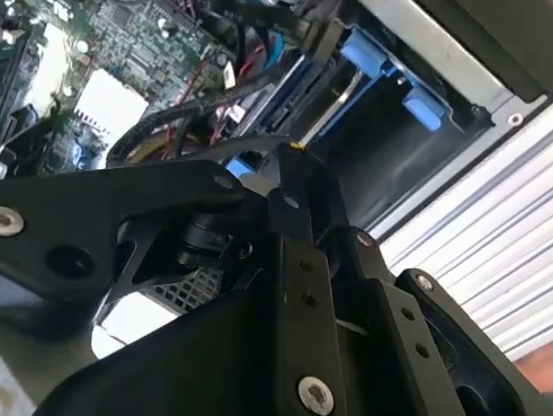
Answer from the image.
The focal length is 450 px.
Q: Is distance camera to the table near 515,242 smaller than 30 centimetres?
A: No
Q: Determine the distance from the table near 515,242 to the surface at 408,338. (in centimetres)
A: Roughly 33.1 centimetres
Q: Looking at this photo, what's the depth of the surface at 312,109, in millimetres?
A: Roughly 181 millimetres
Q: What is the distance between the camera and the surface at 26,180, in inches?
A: Roughly 3.2 inches
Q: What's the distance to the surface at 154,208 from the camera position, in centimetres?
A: Roughly 9.2 centimetres
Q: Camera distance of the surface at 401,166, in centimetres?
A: Roughly 21.1 centimetres
